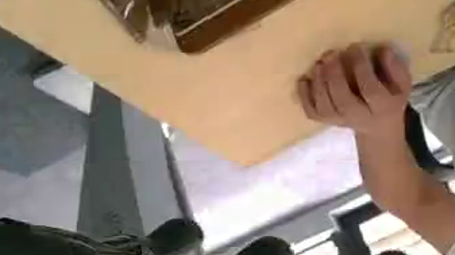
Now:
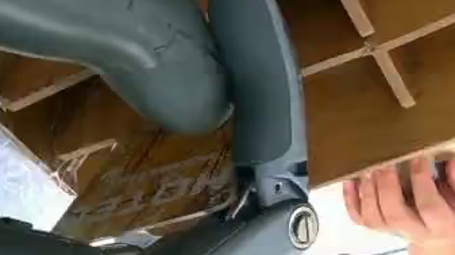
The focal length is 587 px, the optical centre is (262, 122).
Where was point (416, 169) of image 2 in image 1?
[356, 62]
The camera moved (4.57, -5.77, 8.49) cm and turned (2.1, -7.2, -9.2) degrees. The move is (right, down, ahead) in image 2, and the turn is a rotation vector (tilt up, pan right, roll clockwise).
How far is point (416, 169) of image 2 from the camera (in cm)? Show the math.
Match in image 1: (356, 62)
Lens distortion: small
With the camera's turn undone = (356, 62) rotated by (-2.1, 7.2, 9.2) degrees = (440, 104)
Parallax in y = 104 − 169 = -65 px
Pixels from centre = 104 − 122 = -18 px
Depth = (focal length × move down − pixels from centre × move ahead) / parallax = (587 × (-5.77) − (-18) × 8.49) / (-65) = (-3386.99 − (-152.82)) / (-65) = -3234.17 / (-65) = 49.8 cm
